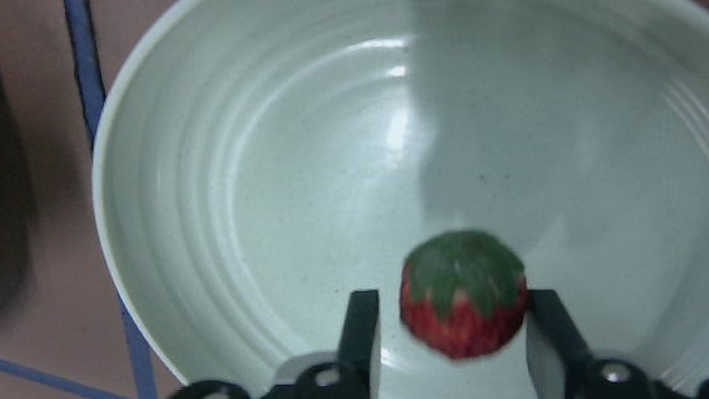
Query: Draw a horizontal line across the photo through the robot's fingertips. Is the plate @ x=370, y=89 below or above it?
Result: above
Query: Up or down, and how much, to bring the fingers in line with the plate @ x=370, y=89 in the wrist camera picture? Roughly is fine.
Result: 6 cm up
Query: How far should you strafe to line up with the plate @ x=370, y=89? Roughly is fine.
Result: 2 cm left
